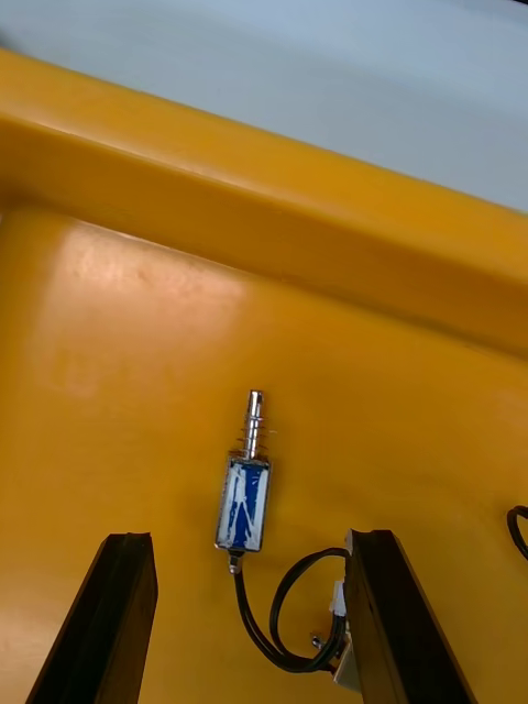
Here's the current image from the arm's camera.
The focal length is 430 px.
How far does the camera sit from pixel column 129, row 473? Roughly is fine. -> Somewhere near 16cm.
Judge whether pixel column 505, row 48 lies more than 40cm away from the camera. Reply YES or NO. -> NO.
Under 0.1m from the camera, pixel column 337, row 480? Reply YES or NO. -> NO.
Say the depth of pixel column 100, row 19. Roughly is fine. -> Around 17cm.
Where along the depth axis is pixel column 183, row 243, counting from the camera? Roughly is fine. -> Close to 15cm.
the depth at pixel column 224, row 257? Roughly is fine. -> About 15cm from the camera.
